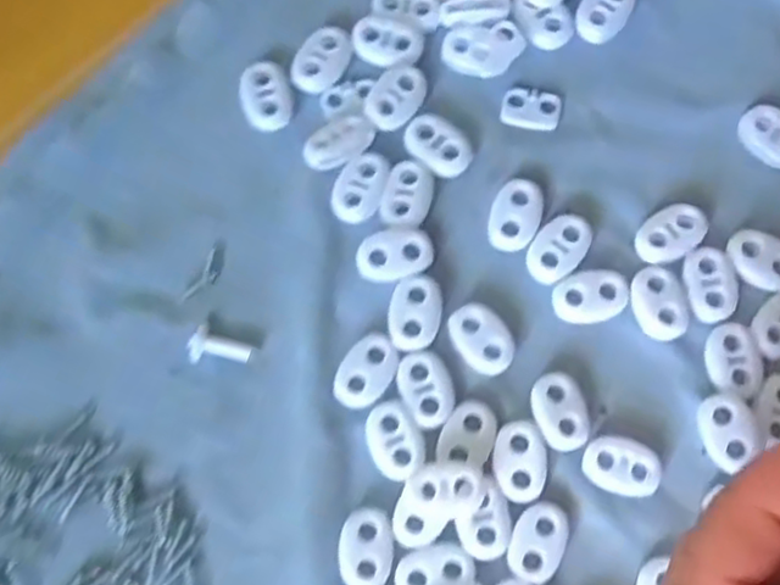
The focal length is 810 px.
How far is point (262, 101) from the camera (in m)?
0.25
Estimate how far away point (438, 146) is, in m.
0.25
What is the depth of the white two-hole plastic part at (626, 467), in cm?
23.3
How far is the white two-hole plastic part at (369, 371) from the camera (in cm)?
23.7
